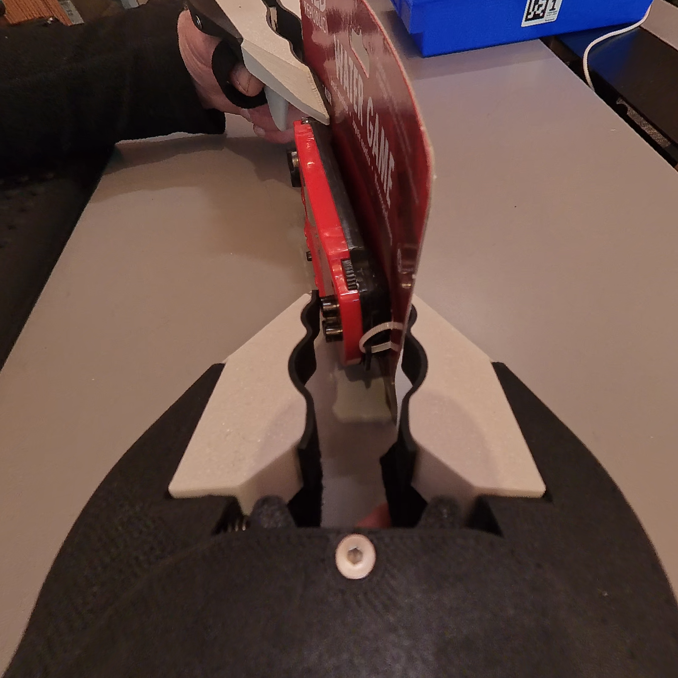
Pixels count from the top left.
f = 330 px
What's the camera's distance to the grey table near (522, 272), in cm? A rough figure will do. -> 21 cm
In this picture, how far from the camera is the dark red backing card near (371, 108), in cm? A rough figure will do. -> 11 cm
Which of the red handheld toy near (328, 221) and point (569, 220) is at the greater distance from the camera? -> Point (569, 220)
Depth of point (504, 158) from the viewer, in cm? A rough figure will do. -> 28 cm
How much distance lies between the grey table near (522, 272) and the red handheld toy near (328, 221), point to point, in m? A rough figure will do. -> 0.15 m
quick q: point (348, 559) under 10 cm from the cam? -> Yes
